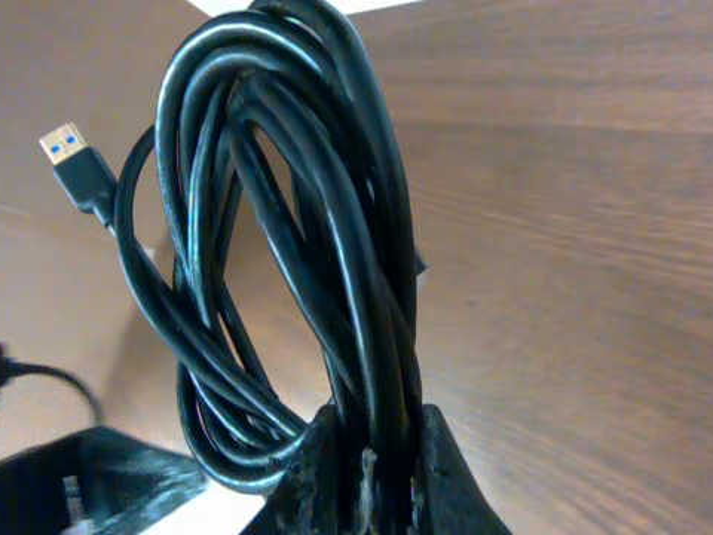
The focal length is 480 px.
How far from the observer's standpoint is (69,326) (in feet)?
2.646

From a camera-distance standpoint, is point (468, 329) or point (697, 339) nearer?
point (697, 339)

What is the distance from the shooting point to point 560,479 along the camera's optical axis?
0.318 meters

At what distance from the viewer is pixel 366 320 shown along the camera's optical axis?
86 millimetres

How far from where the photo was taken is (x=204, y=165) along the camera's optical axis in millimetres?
120

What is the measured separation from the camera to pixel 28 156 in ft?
2.363

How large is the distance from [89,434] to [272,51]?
256 millimetres

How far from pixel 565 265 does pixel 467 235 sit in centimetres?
9.4

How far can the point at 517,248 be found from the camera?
0.385 m

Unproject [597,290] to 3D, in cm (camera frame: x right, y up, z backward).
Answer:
(17.1, -1.6, -33.3)

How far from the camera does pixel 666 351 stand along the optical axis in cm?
29.4

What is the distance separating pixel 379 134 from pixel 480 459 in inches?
13.08

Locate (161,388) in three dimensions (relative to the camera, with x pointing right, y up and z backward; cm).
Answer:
(-28.9, -18.0, -73.2)

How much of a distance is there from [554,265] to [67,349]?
0.785 meters

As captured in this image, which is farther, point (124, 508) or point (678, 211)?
point (678, 211)

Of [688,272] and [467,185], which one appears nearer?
[688,272]

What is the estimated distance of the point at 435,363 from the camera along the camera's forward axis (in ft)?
1.349
